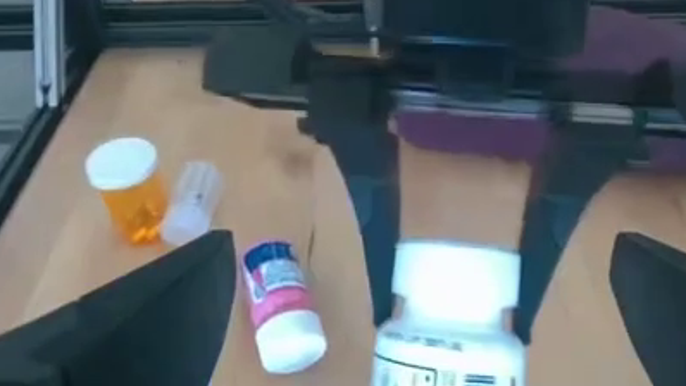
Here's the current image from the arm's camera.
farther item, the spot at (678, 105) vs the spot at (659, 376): the spot at (678, 105)
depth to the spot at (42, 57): 53.1 cm
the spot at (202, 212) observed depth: 39.5 cm
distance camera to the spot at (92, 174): 36.6 cm
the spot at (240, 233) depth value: 41.2 cm
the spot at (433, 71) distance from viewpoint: 17.3 cm
